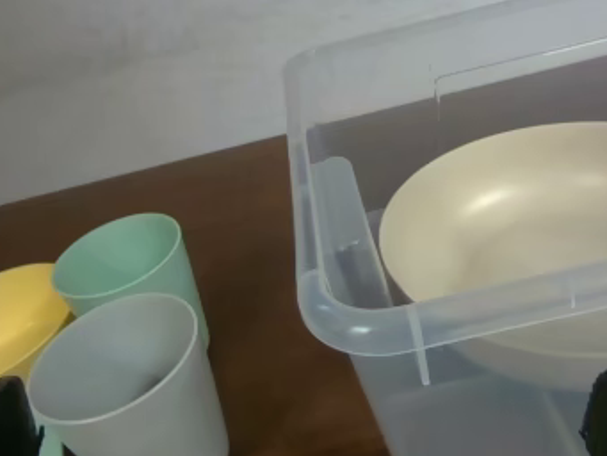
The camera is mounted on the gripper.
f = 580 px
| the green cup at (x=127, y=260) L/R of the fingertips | Left. |
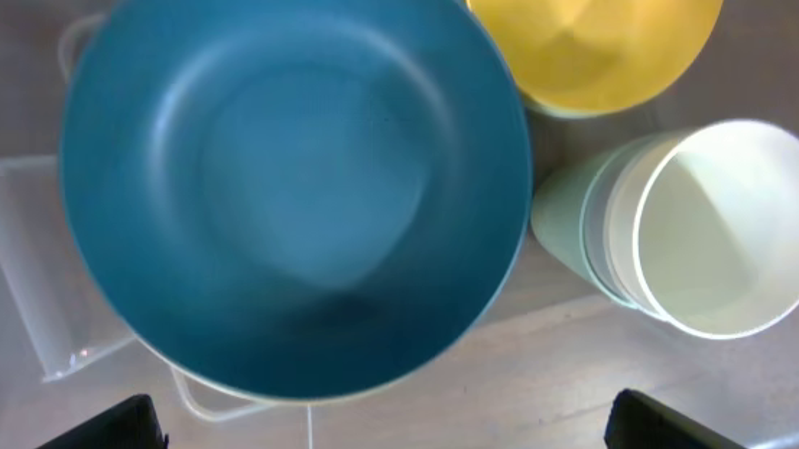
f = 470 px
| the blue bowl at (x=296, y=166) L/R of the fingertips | Left. |
